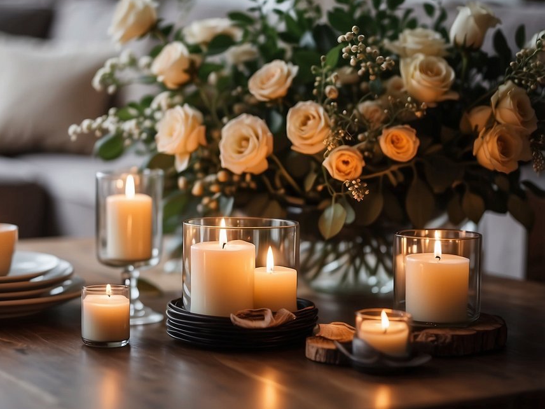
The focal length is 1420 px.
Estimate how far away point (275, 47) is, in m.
1.907
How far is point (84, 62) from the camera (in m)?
3.560
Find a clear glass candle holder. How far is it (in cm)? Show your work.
Location: (131, 229)
Edges: (126, 172), (137, 324)
Apparent size = sqrt((137 - 126)^2 + (324 - 172)^2) = 152 px
True size ≈ 19.0 cm
Distance from the camera = focal length * true size / apparent size = 1420 * 19.0 / 152 = 177.5 cm
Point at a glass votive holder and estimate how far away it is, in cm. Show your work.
Location: (239, 263)
Edges: (183, 270), (297, 259)
Apparent size = sqrt((297 - 183)^2 + (270 - 259)^2) = 115 px
True size ≈ 12.7 cm
Distance from the camera = focal length * true size / apparent size = 1420 * 12.7 / 115 = 156.8 cm
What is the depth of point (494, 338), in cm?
154.9
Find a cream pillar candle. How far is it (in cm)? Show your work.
Location: (222, 276)
Edges: (215, 314), (222, 224)
Apparent size = sqrt((222 - 215)^2 + (314 - 224)^2) = 90 px
True size ≈ 9.9 cm
Distance from the camera = focal length * true size / apparent size = 1420 * 9.9 / 90 = 156.2 cm
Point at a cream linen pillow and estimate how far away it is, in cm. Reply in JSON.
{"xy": [36, 96], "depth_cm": 354.1}
